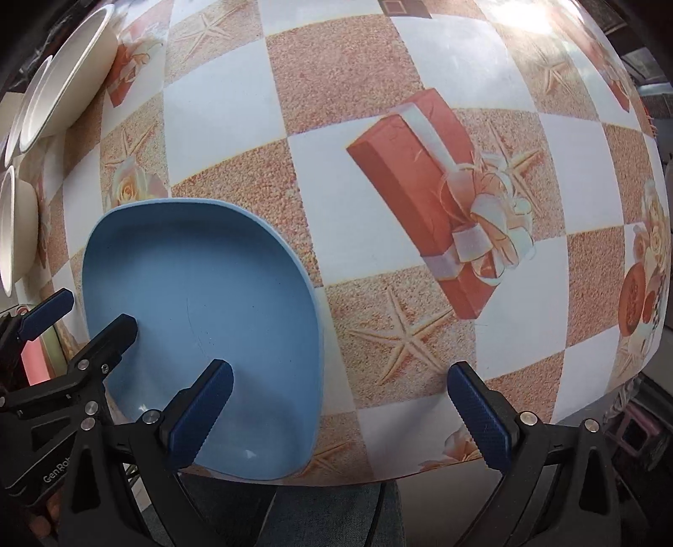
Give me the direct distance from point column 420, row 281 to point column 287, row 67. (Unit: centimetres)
approx. 12.2 cm
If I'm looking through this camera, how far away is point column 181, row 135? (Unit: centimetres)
approx. 10.1 cm
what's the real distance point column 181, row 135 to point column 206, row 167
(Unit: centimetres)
approx. 2.8 cm
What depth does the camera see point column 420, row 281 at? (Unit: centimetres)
approx. 11.1 cm
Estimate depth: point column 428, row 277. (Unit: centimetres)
approx. 11.0 cm
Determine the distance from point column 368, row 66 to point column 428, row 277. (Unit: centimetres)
approx. 10.5 cm
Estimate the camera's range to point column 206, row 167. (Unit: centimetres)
approx. 10.5 cm
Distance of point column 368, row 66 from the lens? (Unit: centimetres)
approx. 8.8 cm
